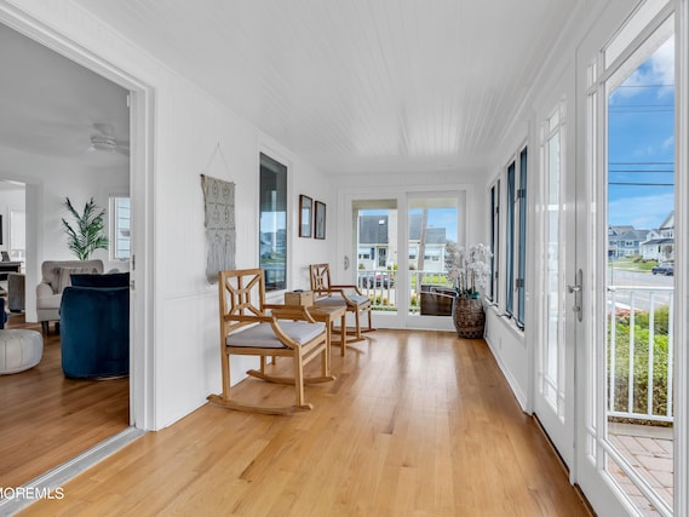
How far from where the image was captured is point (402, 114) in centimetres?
349

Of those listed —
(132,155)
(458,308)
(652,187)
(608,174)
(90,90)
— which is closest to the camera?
(652,187)

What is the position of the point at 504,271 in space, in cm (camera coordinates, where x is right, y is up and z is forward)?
(157, -13, 424)

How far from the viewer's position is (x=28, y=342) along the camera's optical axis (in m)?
3.66

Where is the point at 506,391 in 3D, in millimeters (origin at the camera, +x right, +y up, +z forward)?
(1259, -1037, 3343)

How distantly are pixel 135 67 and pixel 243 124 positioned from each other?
4.31 ft

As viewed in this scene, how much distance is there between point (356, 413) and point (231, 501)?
1.18m

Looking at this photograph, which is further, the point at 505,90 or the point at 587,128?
the point at 505,90

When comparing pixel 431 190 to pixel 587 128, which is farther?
pixel 431 190

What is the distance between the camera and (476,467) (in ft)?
7.02

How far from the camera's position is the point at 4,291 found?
7388 mm

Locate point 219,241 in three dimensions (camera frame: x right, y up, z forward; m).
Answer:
(-0.95, 0.13, 3.20)

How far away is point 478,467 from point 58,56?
3498 millimetres

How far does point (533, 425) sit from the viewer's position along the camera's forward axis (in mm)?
2700

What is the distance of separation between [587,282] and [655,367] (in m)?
0.52

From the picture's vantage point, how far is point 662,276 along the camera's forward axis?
4.38 ft

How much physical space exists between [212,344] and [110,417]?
79 cm

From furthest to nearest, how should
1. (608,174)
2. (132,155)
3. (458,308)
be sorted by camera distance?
(458,308) > (132,155) > (608,174)

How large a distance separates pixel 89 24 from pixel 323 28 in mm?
1145

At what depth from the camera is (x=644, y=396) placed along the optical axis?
153 cm

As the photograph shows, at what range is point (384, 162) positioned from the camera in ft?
17.6

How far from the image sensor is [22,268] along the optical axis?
8004 millimetres

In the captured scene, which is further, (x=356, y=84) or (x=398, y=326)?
(x=398, y=326)
